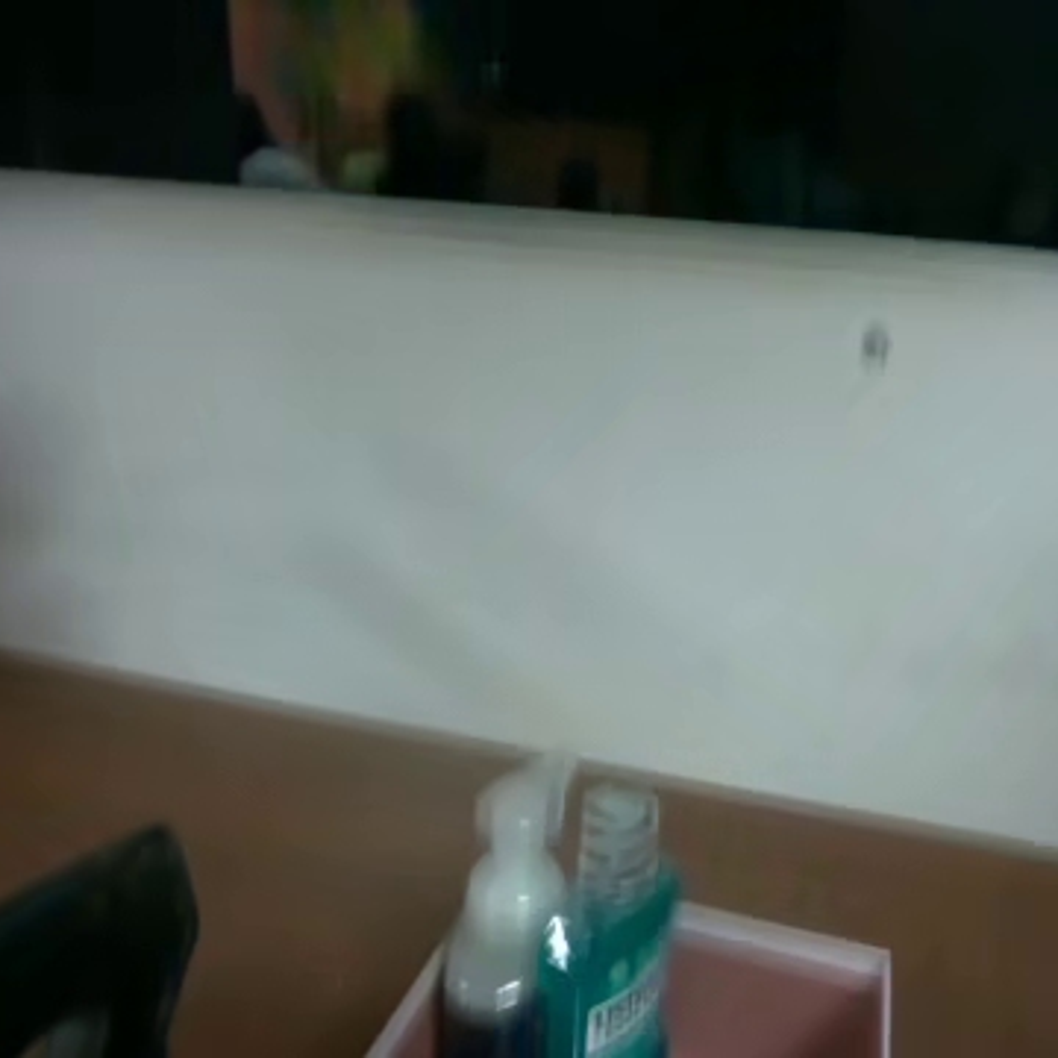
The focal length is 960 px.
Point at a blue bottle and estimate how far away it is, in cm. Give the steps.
Pixel: (609, 938)
Edge pixels: (553, 918), (670, 929)
Apparent size = sqrt((670 - 553)^2 + (929 - 918)^2) = 118 px
Physical size ≈ 5.1 cm
Distance = focal length * physical size / apparent size = 960 * 5.1 / 118 = 41.5 cm
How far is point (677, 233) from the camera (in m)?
0.60
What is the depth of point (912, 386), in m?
0.59
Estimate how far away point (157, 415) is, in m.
0.72
